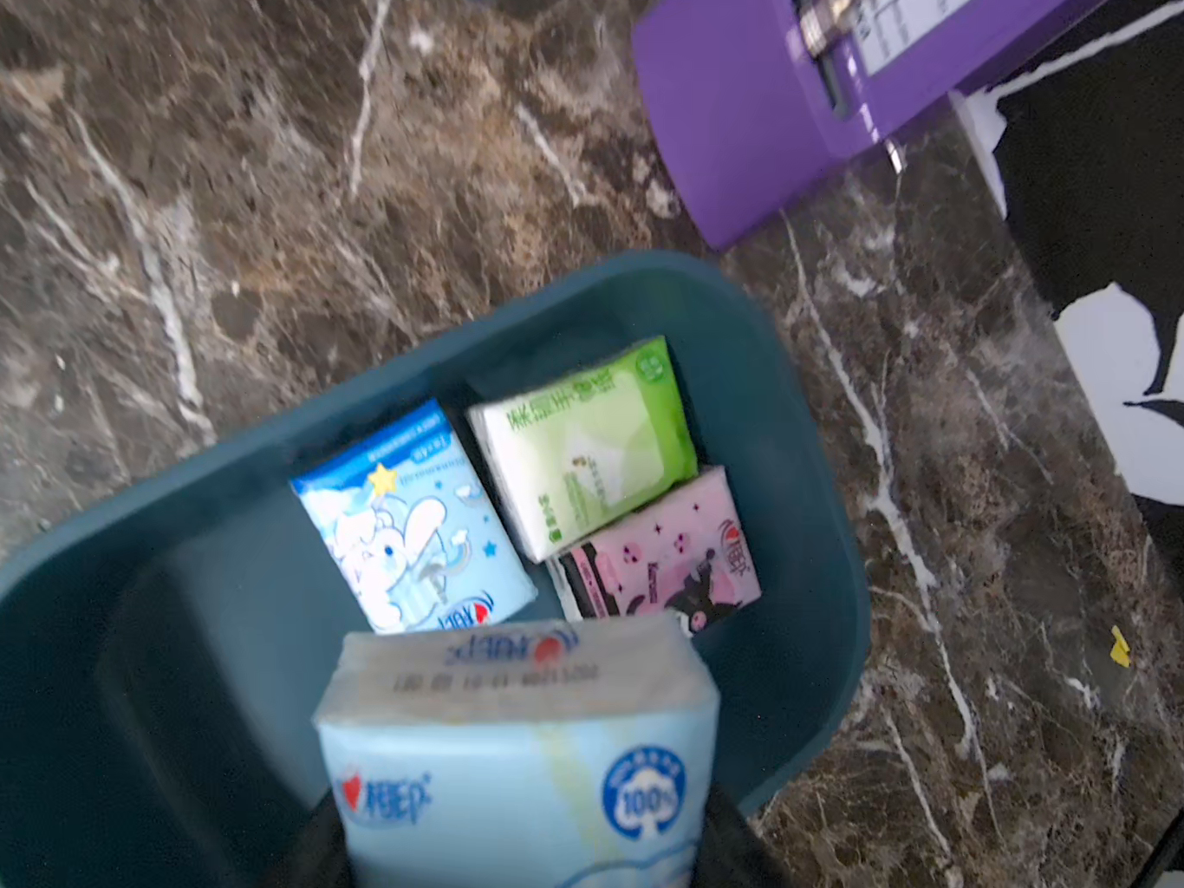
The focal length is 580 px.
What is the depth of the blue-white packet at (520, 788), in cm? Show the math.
Real span ~ 4.3 cm
Opposite edges: (332, 788), (709, 788)
Apparent span = 709 - 332 = 377 px
Depth = focal length * real span / apparent span = 580 * 4.3 / 377 = 6.6 cm
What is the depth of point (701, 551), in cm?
21.3
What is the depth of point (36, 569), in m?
0.132
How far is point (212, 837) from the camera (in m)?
0.194
